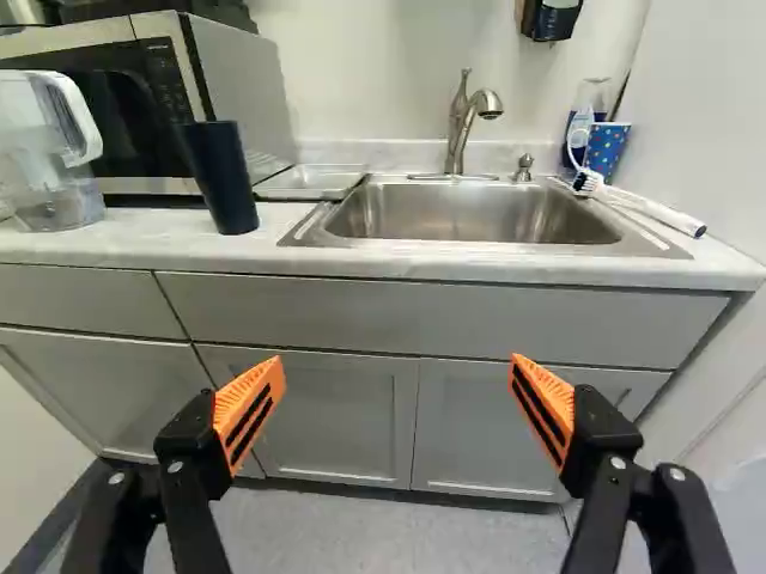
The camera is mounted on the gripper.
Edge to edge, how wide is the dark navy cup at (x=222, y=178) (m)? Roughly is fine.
0.08 meters
